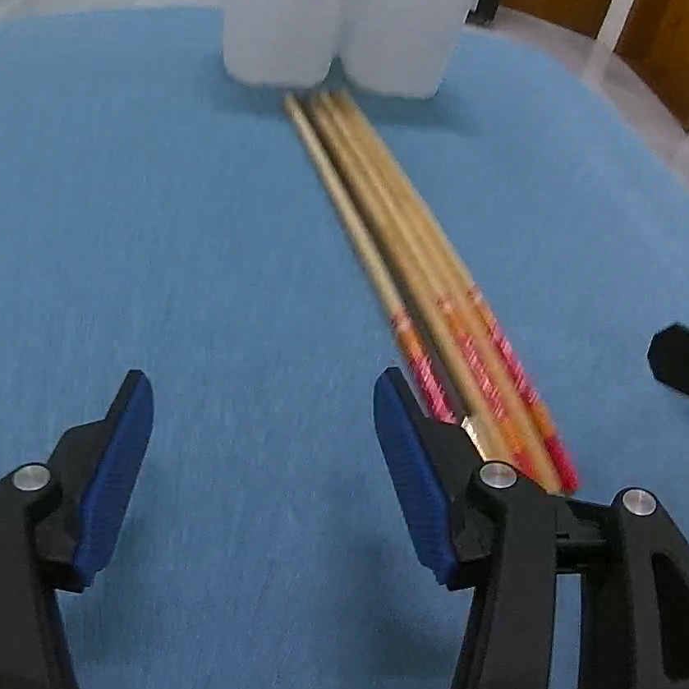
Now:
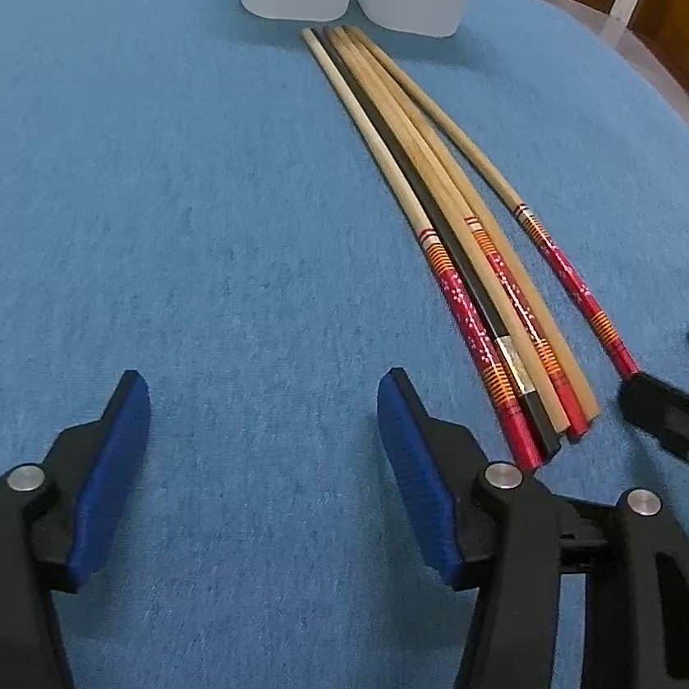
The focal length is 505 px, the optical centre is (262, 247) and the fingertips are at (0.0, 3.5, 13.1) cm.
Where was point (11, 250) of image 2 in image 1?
[6, 307]
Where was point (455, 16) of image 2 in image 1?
[437, 76]
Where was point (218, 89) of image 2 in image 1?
[201, 163]
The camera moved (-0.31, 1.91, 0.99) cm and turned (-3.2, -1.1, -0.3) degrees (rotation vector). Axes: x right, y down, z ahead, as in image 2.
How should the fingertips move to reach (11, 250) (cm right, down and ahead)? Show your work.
Match in image 1: (6, 307)
Lens distortion: too large to triangulate
Estimated depth ~ 15.0 cm
Right of the camera ~ -8.2 cm
Down from the camera ~ 0.1 cm
Offset = (right, down, depth) - fingertips = (-8.2, 0.1, 15.0) - (0.0, 3.5, 13.1) = (-8.2, -3.4, 1.9) cm
If I closed now, would that point be between the fingertips? no
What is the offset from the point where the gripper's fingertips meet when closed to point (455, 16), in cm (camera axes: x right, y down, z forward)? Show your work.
Match in image 1: (437, 76)
Lens distortion: too large to triangulate
Estimated depth ~ 27.3 cm
Right of the camera ~ 12.0 cm
Down from the camera ~ -14.3 cm
Offset = (right, down, depth) - fingertips = (12.0, -14.3, 27.3) - (0.0, 3.5, 13.1) = (12.0, -17.8, 14.2) cm
If I closed now, would that point be between the fingertips? no
